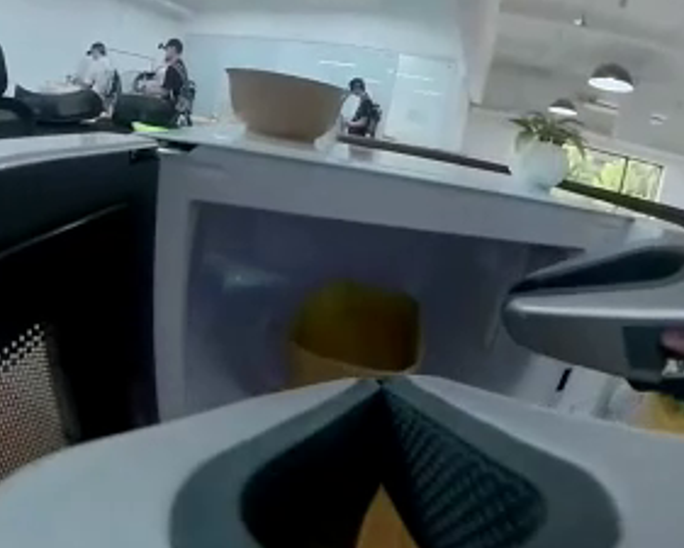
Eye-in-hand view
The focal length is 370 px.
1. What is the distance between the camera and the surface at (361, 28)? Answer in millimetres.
4727
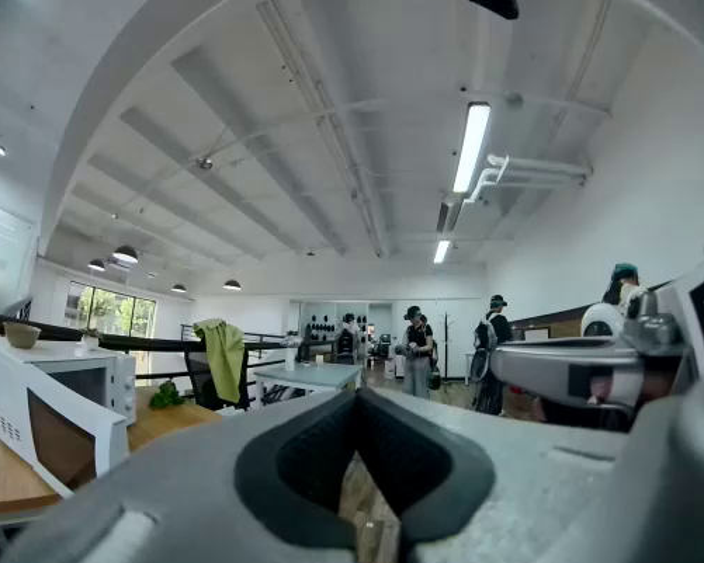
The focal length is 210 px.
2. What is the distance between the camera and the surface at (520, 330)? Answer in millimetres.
2840
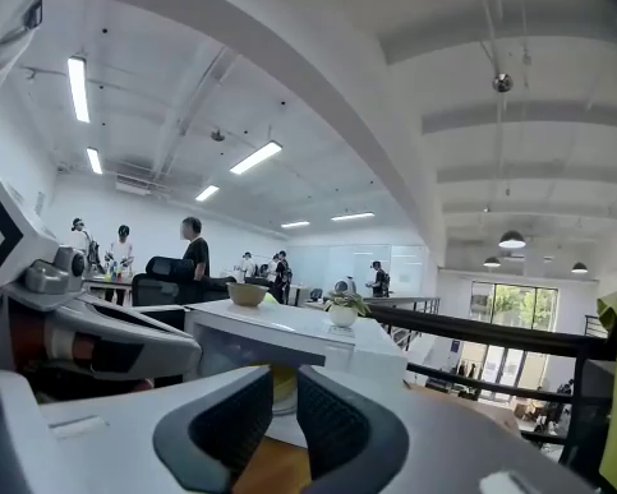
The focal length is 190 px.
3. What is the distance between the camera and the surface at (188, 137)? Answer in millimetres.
3366
